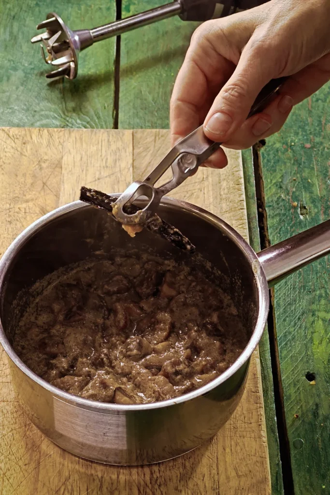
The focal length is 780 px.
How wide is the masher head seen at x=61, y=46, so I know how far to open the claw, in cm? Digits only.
5.8
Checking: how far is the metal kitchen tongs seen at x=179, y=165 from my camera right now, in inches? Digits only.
18.3
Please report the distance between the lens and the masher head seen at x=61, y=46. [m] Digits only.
0.651
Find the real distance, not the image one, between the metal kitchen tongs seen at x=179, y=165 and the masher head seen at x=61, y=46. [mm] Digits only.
241
